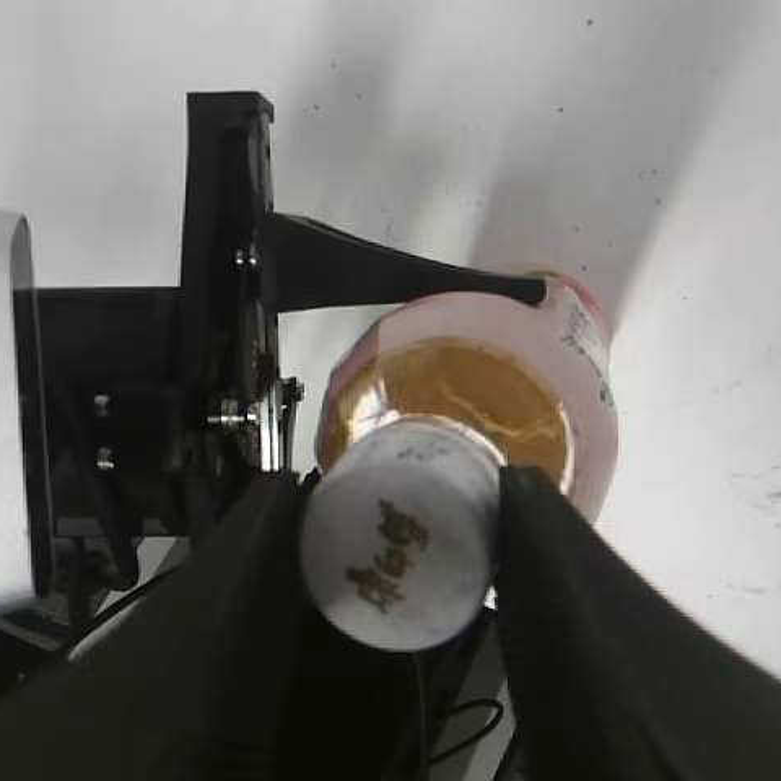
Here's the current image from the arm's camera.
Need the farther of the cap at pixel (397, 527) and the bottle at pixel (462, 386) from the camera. That's the bottle.
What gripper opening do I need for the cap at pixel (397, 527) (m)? It's about 0.026 m across.
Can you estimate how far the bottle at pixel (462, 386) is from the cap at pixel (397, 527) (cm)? ~4.5 cm
